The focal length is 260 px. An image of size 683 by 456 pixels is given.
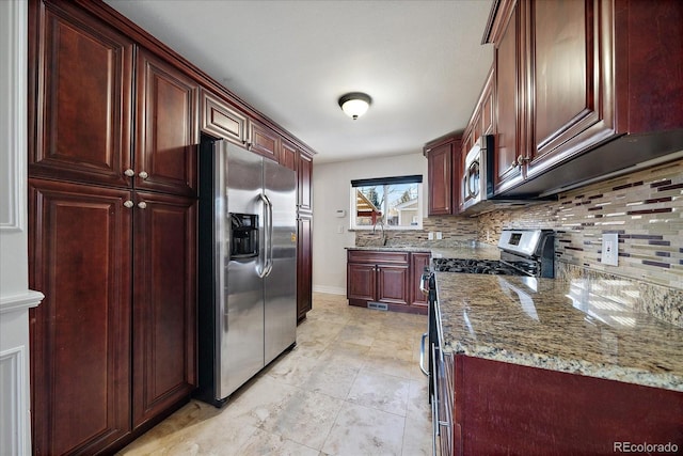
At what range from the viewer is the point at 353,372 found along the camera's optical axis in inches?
80.4

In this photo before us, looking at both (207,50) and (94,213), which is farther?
(207,50)

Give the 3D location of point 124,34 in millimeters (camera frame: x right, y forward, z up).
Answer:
(-1118, 1323, 995)

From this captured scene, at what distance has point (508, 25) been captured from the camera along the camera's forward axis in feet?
3.77

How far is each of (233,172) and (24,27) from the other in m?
0.97

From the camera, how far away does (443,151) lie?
326 cm

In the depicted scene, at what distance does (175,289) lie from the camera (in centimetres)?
159

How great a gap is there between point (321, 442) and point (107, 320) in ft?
4.15

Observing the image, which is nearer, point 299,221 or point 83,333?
point 83,333

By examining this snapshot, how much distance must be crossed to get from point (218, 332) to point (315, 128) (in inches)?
88.0

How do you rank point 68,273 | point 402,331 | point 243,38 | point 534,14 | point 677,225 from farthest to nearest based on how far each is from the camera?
point 402,331, point 243,38, point 68,273, point 534,14, point 677,225

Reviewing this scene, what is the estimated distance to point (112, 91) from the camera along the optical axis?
128cm

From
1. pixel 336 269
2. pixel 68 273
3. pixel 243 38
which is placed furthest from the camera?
pixel 336 269

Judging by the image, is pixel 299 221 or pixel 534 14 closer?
pixel 534 14

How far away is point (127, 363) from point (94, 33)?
1.63 m

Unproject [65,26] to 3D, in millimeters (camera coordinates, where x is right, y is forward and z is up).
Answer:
(-1198, 1116, 876)

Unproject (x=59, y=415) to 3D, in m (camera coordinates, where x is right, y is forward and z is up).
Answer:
(-1.21, 1.10, -0.81)

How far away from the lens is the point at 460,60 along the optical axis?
5.58ft

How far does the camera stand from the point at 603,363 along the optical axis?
0.49m

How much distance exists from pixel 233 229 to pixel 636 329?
1.93 m

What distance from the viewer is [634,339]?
61 cm

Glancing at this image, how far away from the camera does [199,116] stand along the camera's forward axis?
1.77 metres

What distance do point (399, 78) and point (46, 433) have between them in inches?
107
